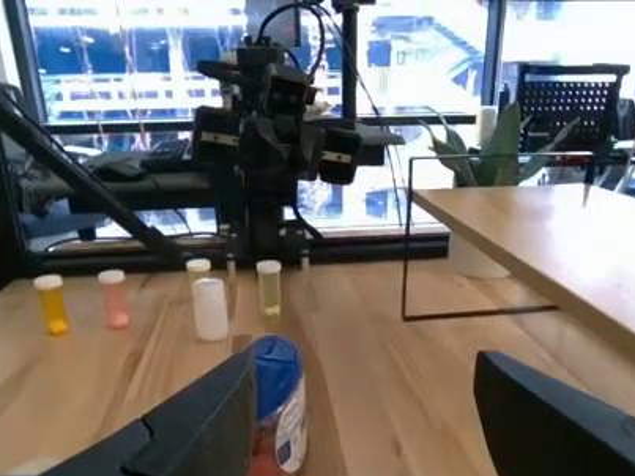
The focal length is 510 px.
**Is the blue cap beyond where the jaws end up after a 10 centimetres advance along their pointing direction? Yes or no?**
Yes

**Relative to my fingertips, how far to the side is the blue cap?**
Left 4.3 centimetres

